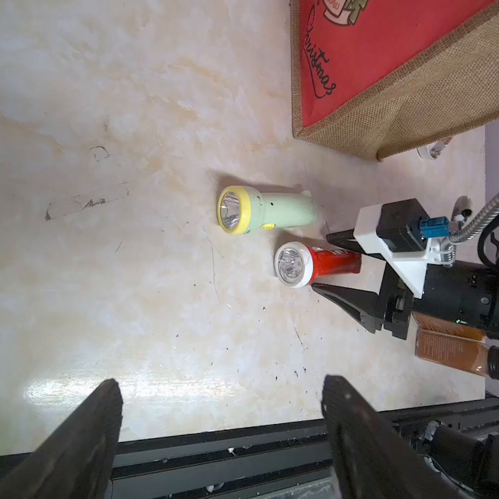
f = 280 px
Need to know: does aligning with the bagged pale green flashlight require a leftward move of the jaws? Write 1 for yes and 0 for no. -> 0
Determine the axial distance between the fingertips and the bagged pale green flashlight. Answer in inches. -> Close to 7.1 in.
